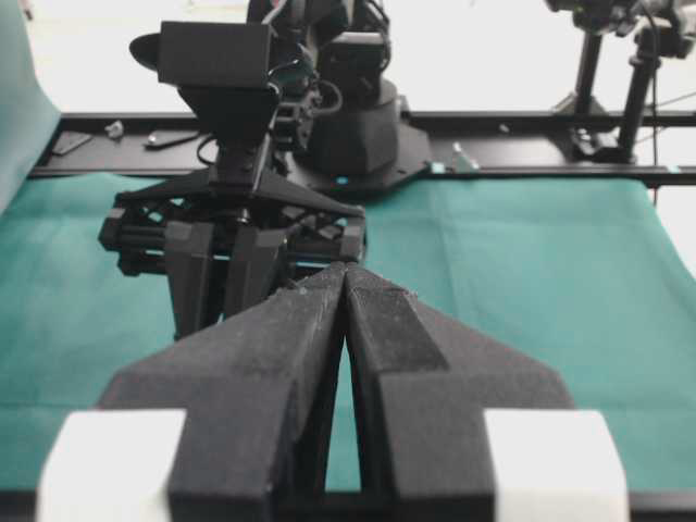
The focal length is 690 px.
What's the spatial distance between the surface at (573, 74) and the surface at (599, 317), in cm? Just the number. 46.2
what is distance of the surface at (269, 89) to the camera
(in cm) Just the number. 30.9
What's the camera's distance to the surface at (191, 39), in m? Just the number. 0.297
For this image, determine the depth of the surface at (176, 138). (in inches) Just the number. 29.8
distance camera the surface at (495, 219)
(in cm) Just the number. 64.2
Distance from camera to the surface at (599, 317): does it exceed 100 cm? nope
